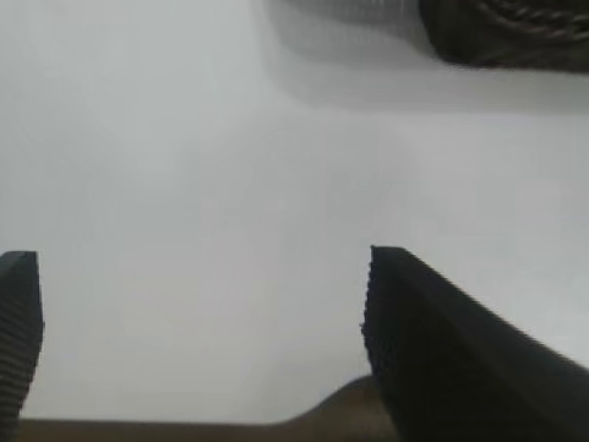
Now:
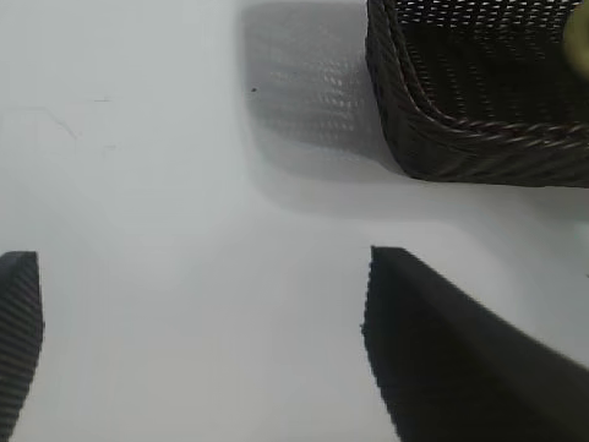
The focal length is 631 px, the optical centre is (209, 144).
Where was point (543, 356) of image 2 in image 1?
on the gripper
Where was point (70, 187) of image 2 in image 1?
[60, 70]
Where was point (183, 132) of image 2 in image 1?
[187, 4]
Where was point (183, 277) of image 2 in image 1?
[186, 175]
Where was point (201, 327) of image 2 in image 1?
[205, 230]
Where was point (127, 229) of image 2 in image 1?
[125, 120]
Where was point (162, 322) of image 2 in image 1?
[163, 225]
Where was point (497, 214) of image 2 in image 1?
[540, 106]
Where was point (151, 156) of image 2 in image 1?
[151, 33]
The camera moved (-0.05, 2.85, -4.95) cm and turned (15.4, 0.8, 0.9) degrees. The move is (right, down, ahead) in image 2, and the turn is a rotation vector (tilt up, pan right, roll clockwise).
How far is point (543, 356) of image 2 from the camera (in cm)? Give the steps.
In image 1: it moves with the camera, so can't triangulate
Estimated depth ≈ 8.3 cm
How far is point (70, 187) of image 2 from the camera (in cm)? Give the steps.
In image 1: (60, 70)
Lens distortion: small
Without the rotation = (60, 70) rotated by (-15.4, -0.8, -0.9) degrees = (50, 243)
Parallax in y = 243 − 187 = 56 px
Pixels from centre = 243 − 144 = 99 px
Depth = (focal length × move down − pixels from centre × move ahead) ÷ parallax = (631 × 2.85 − 99 × (-4.95)) ÷ 56 = (1798.35 − (-490.05)) ÷ 56 = 2288.4 ÷ 56 = 40.9 cm
